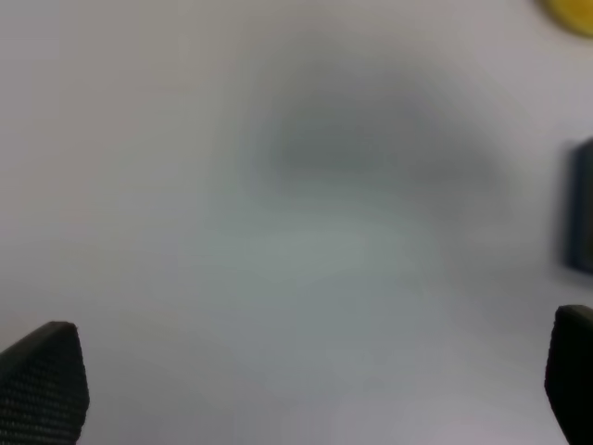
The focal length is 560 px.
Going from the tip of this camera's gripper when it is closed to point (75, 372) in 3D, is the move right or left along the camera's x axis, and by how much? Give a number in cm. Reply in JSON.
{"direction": "left", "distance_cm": 4.9}

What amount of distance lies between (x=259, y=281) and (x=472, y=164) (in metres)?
0.196

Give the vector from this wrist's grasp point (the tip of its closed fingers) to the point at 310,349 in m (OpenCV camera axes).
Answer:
(0.004, 0.054, 0.247)

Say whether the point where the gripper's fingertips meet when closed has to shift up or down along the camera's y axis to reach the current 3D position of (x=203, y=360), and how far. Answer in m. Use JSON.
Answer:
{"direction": "down", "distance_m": 0.056}

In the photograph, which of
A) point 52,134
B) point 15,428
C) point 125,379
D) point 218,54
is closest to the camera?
point 15,428

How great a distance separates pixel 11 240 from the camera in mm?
352

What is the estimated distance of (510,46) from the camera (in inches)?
19.76

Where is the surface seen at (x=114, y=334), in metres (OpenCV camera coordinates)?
(-0.112, 0.067, 0.344)

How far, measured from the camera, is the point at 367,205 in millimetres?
414

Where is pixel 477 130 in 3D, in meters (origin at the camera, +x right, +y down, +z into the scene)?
(0.144, -0.075, 0.460)

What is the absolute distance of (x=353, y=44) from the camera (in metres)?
0.467

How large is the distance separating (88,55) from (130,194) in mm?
115

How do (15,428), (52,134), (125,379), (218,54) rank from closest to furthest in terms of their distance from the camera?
(15,428), (125,379), (52,134), (218,54)

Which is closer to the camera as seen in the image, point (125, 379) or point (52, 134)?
point (125, 379)

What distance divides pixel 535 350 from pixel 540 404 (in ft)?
0.119

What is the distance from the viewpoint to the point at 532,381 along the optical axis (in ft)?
1.283

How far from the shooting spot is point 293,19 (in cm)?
46.4

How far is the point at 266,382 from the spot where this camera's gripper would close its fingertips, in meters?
0.245

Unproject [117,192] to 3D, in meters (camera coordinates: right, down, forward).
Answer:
(-0.121, -0.021, 0.378)

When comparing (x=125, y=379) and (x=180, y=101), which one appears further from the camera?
(x=180, y=101)

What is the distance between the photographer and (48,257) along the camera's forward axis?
353 millimetres

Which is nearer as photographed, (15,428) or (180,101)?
(15,428)

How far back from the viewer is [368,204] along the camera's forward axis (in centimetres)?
41.4

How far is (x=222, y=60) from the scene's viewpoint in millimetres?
435

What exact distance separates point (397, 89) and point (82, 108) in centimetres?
24.0

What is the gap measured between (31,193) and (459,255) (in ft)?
0.970
